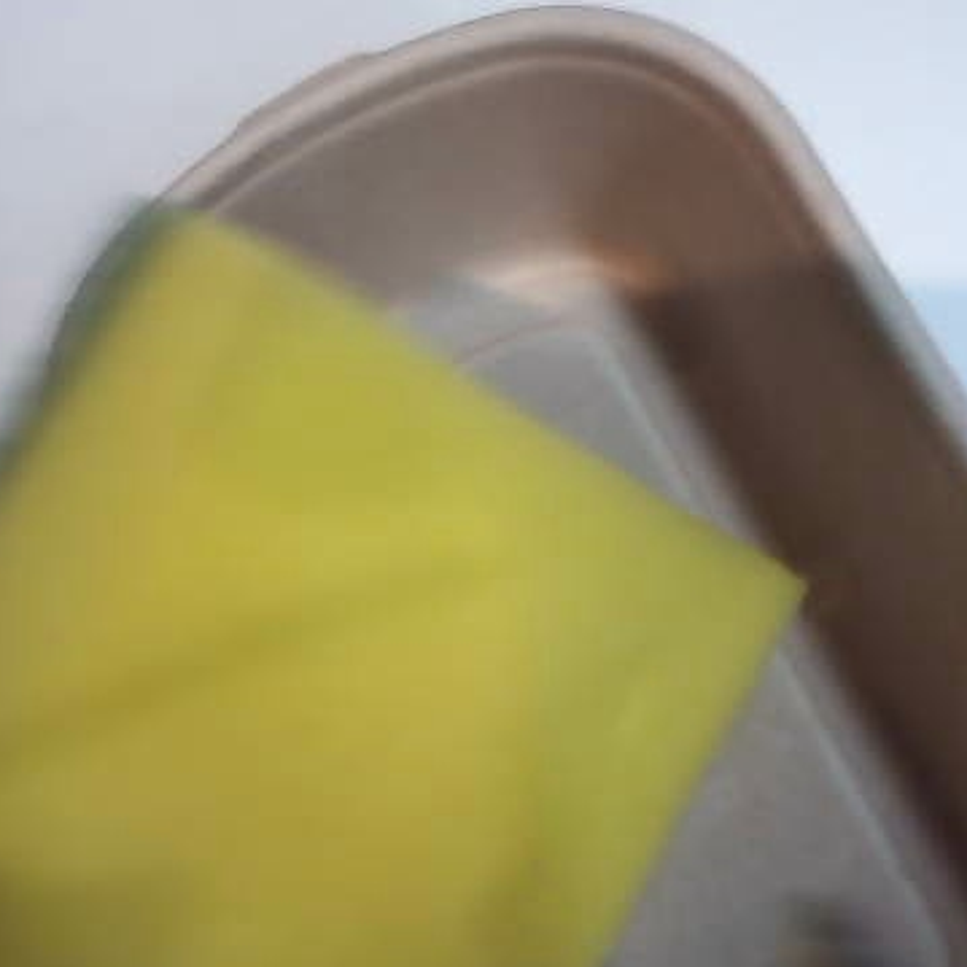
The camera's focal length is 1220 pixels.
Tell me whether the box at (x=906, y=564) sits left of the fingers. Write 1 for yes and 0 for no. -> 0
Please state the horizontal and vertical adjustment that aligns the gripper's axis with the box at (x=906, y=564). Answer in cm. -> 6.6cm to the right / 2.4cm down
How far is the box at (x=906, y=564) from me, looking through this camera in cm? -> about 17.1cm
